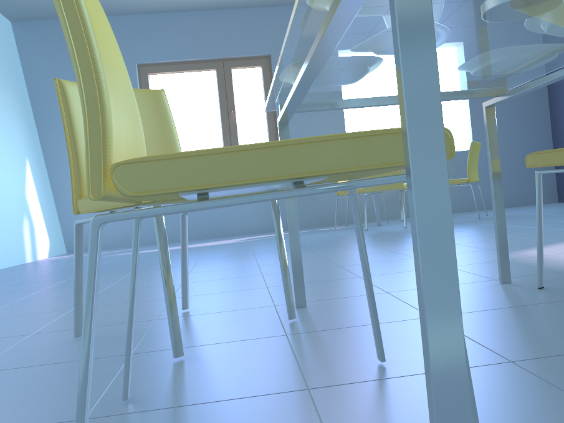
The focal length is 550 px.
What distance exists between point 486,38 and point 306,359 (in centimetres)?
70

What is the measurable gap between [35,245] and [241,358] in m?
4.63

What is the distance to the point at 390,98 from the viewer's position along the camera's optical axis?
1.54m

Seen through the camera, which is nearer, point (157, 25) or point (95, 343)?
point (95, 343)

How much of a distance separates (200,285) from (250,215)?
12.6ft

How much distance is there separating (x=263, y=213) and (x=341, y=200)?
2.90ft

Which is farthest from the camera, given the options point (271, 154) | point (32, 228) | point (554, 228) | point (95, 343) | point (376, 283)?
point (32, 228)

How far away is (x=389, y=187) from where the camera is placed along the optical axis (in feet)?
15.7

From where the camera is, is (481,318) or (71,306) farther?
(71,306)

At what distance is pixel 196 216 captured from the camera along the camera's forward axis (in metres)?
6.08

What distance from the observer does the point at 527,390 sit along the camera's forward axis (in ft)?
2.64

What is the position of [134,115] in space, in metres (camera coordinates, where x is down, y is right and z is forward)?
(-0.15, -0.24, 0.89)

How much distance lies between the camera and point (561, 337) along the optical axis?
3.43 feet

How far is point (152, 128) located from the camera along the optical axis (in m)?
1.65

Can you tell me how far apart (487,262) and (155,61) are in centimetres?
482

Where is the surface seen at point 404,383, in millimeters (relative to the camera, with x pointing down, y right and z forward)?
(277, 198, 888)

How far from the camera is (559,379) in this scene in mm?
832

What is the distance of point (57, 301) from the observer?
88.8 inches

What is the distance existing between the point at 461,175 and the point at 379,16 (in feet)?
19.1

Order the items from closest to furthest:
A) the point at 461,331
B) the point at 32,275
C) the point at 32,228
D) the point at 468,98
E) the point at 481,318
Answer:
1. the point at 461,331
2. the point at 481,318
3. the point at 468,98
4. the point at 32,275
5. the point at 32,228

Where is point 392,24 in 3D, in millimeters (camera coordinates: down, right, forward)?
(-157, 93, 459)

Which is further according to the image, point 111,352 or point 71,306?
point 71,306

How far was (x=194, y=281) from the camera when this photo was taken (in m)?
2.48
